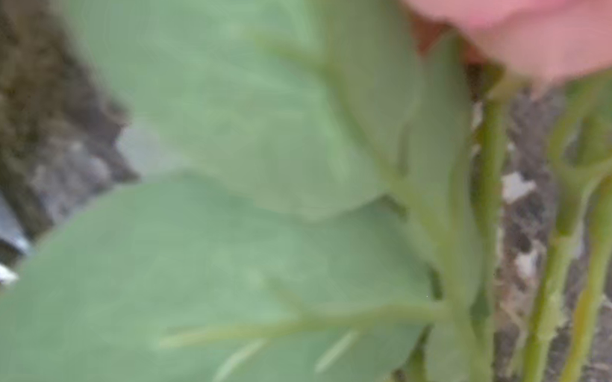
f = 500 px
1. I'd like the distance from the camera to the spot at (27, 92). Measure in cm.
9.0 centimeters
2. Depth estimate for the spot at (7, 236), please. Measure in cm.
9.1 centimeters
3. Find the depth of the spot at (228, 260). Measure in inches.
1.9 inches
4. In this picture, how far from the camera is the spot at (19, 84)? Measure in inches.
3.5 inches
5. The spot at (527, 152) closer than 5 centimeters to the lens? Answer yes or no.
no
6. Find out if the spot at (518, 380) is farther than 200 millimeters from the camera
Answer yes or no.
no
